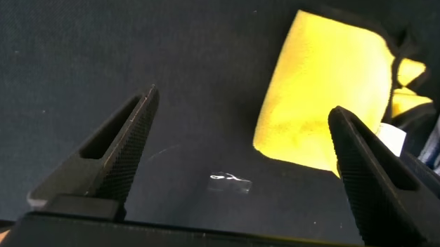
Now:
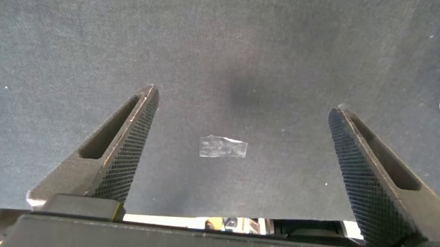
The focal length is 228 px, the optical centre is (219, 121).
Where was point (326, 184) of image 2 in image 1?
[315, 223]
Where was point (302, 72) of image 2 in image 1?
hidden
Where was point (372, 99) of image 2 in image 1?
hidden
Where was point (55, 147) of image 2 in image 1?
hidden
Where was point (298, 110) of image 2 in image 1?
hidden
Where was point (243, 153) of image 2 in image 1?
[246, 190]
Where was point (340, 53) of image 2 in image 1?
hidden
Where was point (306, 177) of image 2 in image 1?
[298, 215]
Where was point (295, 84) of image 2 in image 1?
hidden
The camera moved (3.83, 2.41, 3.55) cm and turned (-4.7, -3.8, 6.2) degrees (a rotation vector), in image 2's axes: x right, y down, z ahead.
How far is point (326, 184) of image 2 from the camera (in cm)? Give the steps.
In image 1: (315, 223)
Lens distortion: small
Without the rotation = (315, 223) rotated by (4.7, 3.8, -6.2) degrees = (340, 193)
Disparity in x = 340 − 326 = 14 px
Pixels from centre = 340 − 219 = 121 px
Depth = (focal length × move right − pixels from centre × move ahead) / disparity = (228 × 3.83 − 121 × 3.55) / 14 = (873.24 − 429.55) / 14 = 443.69 / 14 = 31.7 cm
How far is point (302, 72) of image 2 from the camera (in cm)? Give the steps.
In image 1: hidden, so can't triangulate
Estimated depth ≈ 23.5 cm
